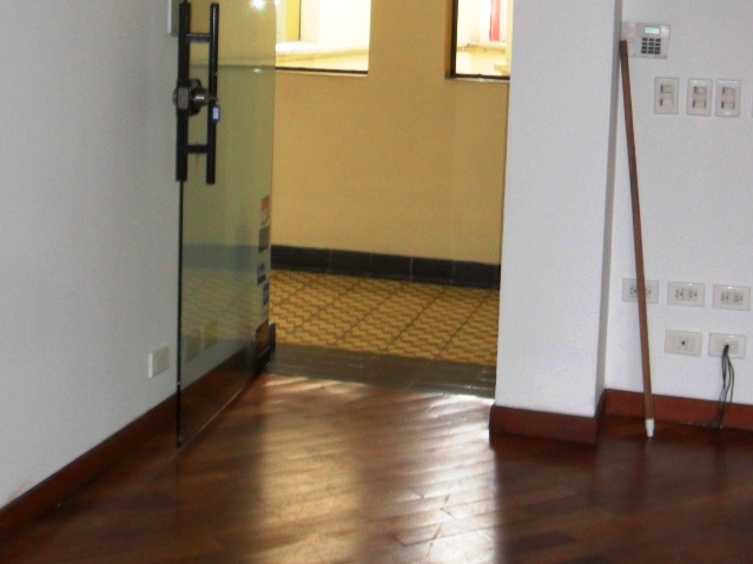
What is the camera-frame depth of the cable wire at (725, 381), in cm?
383.8
